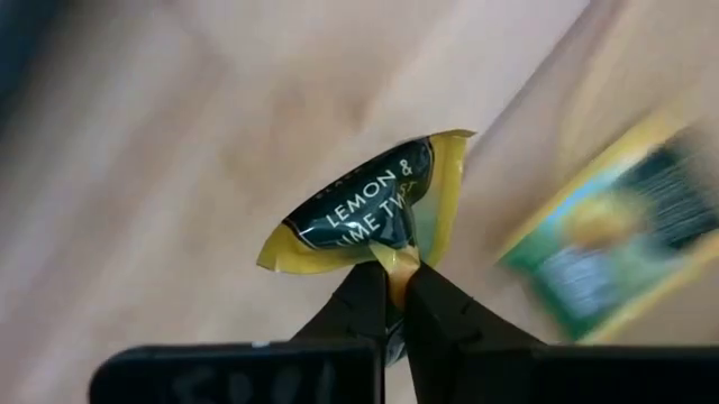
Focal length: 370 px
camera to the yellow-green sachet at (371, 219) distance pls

9.1 cm.

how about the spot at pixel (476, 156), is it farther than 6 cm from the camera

Yes.

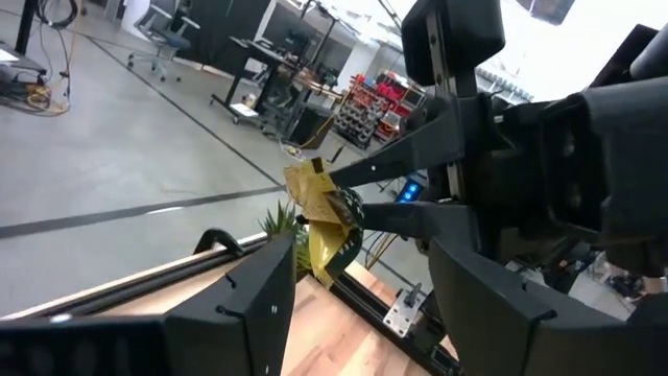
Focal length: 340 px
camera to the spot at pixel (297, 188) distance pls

14.0 cm.

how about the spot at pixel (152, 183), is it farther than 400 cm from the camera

No.

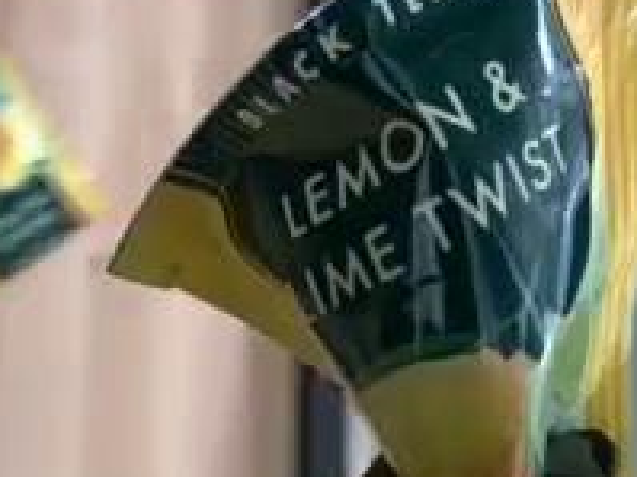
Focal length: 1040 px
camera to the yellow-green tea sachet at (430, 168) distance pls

8.3 cm.

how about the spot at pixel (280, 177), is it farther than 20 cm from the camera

No.

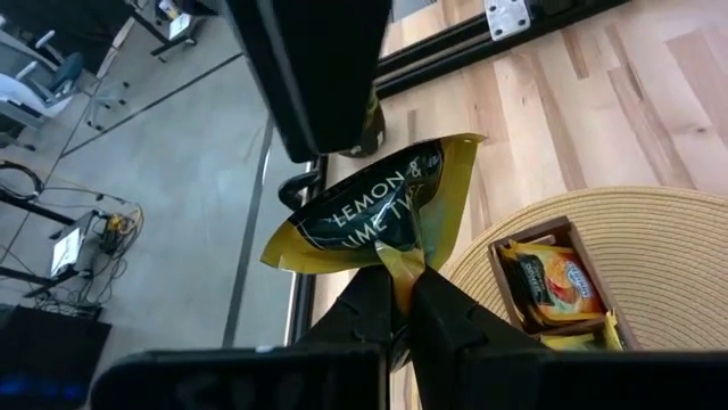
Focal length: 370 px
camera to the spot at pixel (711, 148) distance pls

33.1 cm.

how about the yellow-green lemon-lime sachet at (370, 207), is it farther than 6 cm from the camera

Yes.

